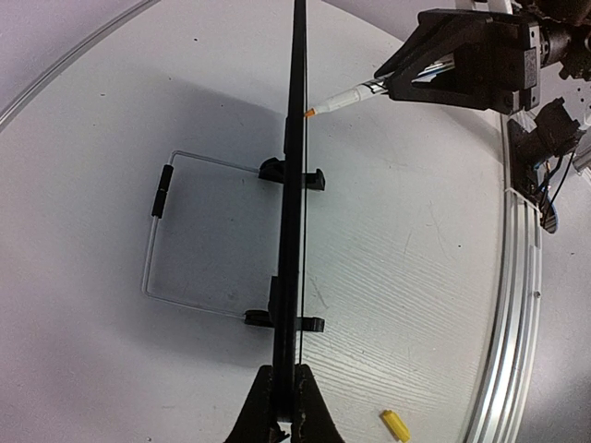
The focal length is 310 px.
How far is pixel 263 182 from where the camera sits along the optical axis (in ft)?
1.13

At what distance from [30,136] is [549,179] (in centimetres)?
85.3

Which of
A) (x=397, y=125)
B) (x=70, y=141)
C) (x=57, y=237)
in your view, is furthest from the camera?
(x=397, y=125)

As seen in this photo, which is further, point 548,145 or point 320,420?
point 548,145

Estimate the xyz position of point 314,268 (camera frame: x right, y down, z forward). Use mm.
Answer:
(27, 53, 319)

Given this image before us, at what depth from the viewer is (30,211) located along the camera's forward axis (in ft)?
0.87

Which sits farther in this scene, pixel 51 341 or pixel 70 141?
pixel 70 141

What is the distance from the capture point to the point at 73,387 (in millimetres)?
212

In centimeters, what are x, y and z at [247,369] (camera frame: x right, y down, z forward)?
(-3.6, 14.0, 26.3)

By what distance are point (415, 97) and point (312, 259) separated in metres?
0.20

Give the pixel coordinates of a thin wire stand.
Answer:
(162,192)

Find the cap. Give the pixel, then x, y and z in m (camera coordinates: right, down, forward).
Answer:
[395, 425], at (0.110, 0.214, 0.260)

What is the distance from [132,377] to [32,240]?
0.18 metres

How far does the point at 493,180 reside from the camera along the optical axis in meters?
0.46

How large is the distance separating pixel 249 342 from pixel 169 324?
0.08 meters

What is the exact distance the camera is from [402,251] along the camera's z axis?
1.158 feet

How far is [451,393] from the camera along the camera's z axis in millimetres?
292

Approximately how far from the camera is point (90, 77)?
35.2 cm

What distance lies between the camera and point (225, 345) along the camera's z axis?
10.51 inches
